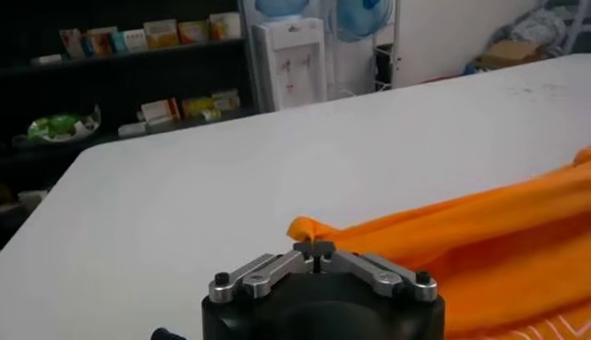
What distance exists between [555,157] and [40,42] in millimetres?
2000

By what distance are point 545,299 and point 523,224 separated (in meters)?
0.069

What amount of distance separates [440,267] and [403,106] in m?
0.390

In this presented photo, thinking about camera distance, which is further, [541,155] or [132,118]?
[132,118]

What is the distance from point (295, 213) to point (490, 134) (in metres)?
0.333

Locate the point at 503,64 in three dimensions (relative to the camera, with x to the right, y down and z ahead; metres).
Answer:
(1.356, -0.715, 1.982)

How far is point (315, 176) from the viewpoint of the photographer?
40.8 cm

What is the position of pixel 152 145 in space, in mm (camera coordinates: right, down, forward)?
(-267, -50, 554)

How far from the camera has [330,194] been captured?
37.0 cm

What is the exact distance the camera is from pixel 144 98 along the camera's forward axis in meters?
1.678

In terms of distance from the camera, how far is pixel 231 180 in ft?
1.382

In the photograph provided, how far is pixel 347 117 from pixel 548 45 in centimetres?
226.0

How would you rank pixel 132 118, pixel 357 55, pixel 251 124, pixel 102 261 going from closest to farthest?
pixel 102 261
pixel 251 124
pixel 132 118
pixel 357 55

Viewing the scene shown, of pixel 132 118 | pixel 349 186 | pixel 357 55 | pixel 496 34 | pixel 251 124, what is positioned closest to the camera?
pixel 349 186

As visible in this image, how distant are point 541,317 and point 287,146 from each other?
1.207 ft

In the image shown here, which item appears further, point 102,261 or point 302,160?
point 302,160

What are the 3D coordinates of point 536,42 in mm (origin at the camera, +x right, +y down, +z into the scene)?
(1562, -851, 1973)

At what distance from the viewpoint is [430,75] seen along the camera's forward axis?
218.0 cm

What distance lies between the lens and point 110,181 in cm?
45.4

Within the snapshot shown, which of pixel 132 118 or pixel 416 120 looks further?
pixel 132 118

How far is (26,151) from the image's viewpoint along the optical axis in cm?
144.8

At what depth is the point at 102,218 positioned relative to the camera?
1.236ft

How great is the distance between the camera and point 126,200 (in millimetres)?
407
